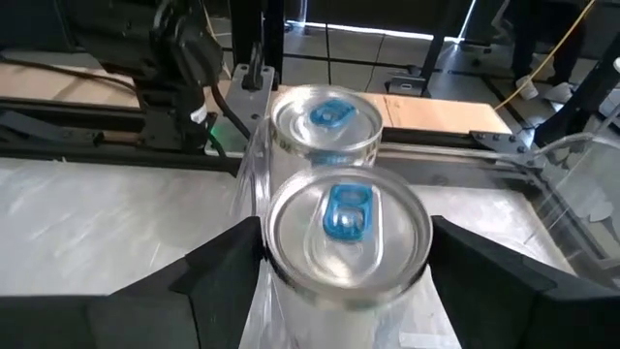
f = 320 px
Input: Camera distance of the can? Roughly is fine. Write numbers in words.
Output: Nine centimetres.
